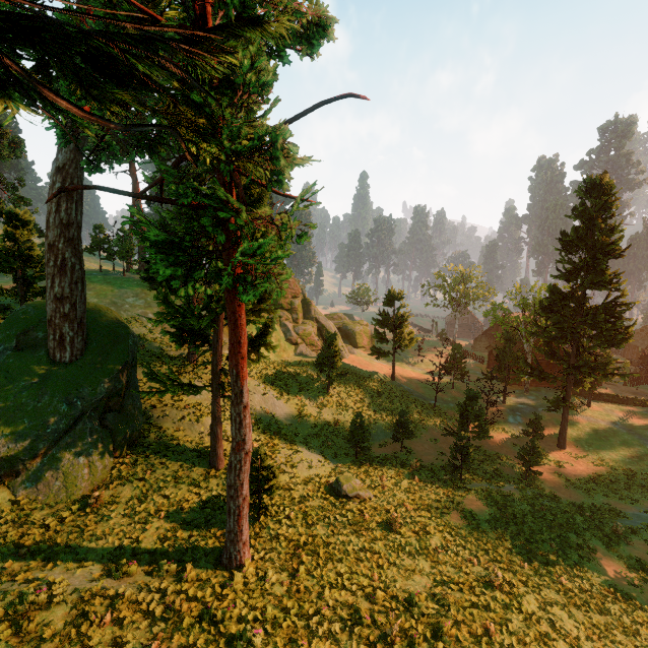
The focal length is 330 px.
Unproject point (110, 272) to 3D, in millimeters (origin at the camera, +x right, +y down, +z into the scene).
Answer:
(-28603, -6820, 43469)

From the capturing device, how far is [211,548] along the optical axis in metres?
12.7

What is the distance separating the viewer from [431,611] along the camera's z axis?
11156 millimetres

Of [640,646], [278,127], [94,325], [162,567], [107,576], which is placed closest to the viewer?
[278,127]

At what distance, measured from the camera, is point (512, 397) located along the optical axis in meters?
40.8

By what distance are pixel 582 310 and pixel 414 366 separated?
86.5 feet

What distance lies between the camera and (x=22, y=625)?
8.27 meters

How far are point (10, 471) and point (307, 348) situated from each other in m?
33.0

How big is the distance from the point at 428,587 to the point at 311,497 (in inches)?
264

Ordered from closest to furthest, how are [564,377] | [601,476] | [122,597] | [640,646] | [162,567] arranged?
1. [122,597]
2. [162,567]
3. [640,646]
4. [601,476]
5. [564,377]

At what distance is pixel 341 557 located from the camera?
13.4 metres

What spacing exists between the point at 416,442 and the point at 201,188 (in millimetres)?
29003

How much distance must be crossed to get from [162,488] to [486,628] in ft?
46.0

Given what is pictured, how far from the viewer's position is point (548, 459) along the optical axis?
96.7ft

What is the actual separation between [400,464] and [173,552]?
659 inches

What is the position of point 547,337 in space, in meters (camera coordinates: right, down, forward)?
(21.14, 1.32, 30.69)

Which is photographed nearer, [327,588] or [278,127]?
[278,127]

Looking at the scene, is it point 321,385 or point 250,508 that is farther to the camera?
point 321,385

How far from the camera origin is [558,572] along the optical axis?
51.4 ft

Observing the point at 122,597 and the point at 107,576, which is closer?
the point at 122,597

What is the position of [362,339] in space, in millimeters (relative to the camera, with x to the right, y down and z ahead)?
(6430, 2713, 54968)

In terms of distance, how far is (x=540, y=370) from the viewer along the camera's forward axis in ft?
106

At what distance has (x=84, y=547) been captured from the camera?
449 inches
